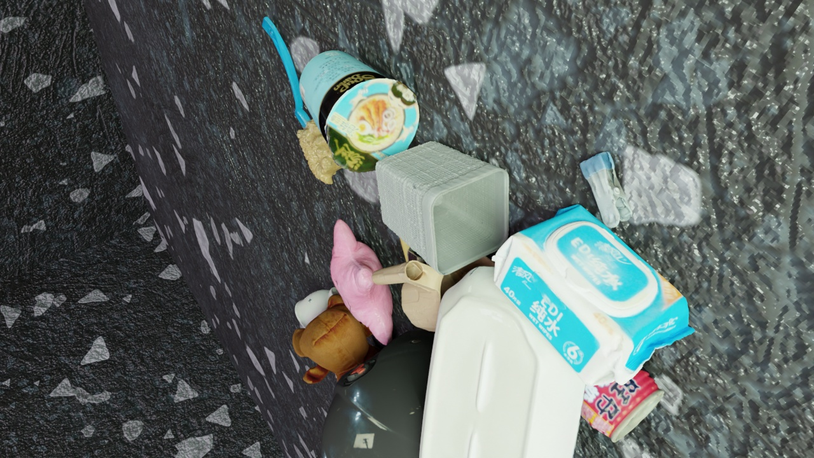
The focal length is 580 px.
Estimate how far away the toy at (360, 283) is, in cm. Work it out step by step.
Opposite edges: (334, 231), (391, 336)
True size ≈ 17.9 cm
Apparent size = √((391 - 334)² + (336 - 231)²) = 119 px
Distance from the camera = focal length × true size / apparent size = 580 × 17.9 / 119 = 87.2 cm
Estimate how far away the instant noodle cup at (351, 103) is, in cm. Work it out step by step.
Opposite edges: (314, 56), (374, 169)
True size ≈ 14.2 cm
Apparent size = √((374 - 314)² + (169 - 56)²) = 128 px
Distance from the camera = focal length × true size / apparent size = 580 × 14.2 / 128 = 64.3 cm
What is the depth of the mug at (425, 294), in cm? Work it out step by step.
Opposite edges: (372, 277), (492, 262)
True size ≈ 13.3 cm
Apparent size = √((492 - 372)² + (277 - 262)²) = 121 px
Distance from the camera = focal length × true size / apparent size = 580 × 13.3 / 121 = 63.8 cm
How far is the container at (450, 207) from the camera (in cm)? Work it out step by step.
Opposite edges: (380, 205), (509, 205)
True size ≈ 13.0 cm
Apparent size = 509 - 380 = 129 px
Distance from the camera = focal length × true size / apparent size = 580 × 13.0 / 129 = 58.4 cm
